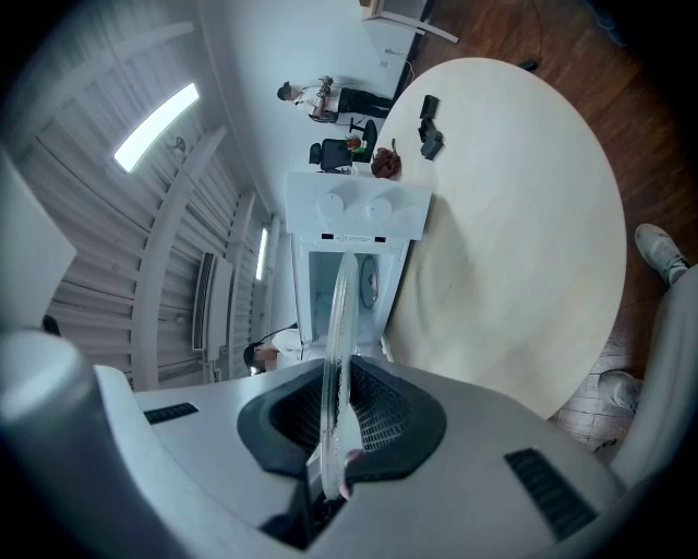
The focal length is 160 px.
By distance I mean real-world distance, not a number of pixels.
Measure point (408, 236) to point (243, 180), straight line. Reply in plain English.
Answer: Straight-line distance, point (408, 236) to point (243, 180): 3.98 m.
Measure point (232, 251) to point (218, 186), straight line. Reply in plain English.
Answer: Straight-line distance, point (232, 251) to point (218, 186): 1.30 m.
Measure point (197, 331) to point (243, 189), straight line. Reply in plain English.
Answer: Straight-line distance, point (197, 331) to point (243, 189): 3.04 m.
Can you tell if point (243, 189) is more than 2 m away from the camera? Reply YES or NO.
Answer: YES
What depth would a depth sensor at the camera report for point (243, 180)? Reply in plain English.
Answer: The photo places point (243, 180) at a depth of 2.86 m.
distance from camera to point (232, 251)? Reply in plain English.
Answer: Along the camera's viewing axis, point (232, 251) is 2.92 m out.
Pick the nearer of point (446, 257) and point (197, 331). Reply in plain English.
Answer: Weighing point (446, 257) against point (197, 331) for camera distance, the nearer is point (446, 257).
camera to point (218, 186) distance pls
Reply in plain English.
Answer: Point (218, 186) has a depth from the camera of 2.35 m.
